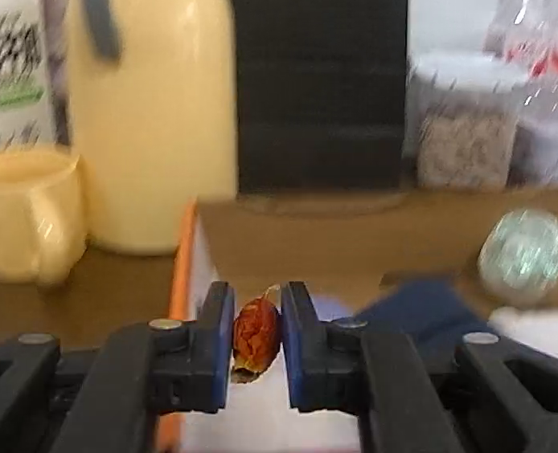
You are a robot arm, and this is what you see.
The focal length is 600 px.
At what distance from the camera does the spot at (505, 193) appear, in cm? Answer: Roughly 41.9 cm.
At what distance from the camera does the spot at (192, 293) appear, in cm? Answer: Roughly 31.0 cm.
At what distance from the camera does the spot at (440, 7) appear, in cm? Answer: Roughly 65.4 cm.
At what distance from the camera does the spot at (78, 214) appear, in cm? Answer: Roughly 45.5 cm.
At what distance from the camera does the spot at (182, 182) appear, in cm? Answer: Roughly 46.4 cm.
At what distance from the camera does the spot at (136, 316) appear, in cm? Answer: Roughly 39.8 cm.
